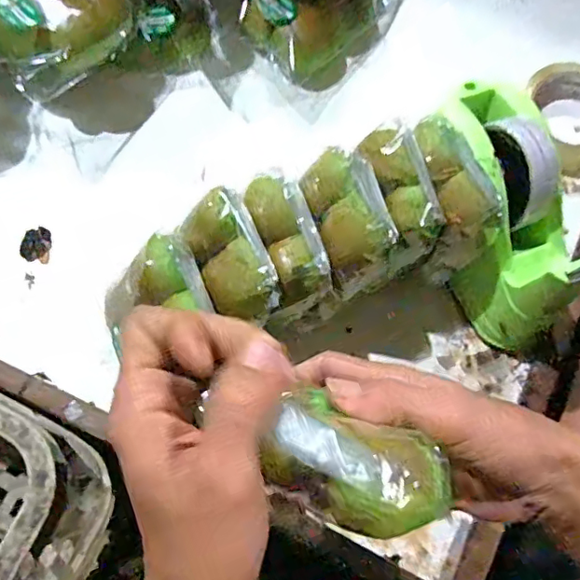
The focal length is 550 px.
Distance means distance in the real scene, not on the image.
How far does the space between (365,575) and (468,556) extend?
0.285 ft

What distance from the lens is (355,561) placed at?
0.410 m

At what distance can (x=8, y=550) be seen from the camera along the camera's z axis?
0.275 metres

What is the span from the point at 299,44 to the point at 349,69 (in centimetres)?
5.8

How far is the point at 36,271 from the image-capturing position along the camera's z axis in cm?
46.4

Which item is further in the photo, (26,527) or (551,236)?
(551,236)

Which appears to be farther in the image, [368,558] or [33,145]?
[33,145]

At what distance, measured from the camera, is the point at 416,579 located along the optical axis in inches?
16.15

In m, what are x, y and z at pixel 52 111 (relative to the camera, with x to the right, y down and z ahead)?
(-0.225, -0.166, 0.521)

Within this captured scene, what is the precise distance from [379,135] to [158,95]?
0.780 ft

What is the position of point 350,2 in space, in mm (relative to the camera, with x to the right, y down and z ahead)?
(55, -275, 579)

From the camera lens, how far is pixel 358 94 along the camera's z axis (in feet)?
1.892

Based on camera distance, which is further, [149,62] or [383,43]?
[383,43]

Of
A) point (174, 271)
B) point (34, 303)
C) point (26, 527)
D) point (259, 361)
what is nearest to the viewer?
point (259, 361)

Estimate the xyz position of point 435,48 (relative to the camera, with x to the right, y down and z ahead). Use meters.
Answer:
(0.145, -0.243, 0.614)

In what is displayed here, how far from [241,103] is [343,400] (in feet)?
1.290

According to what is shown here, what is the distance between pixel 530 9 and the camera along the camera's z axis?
0.643 meters

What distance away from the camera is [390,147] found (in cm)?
42.4

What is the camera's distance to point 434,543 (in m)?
0.430

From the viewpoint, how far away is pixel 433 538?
43.2cm

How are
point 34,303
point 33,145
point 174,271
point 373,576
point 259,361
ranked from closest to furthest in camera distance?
point 259,361
point 174,271
point 373,576
point 34,303
point 33,145

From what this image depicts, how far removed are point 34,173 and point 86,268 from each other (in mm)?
106
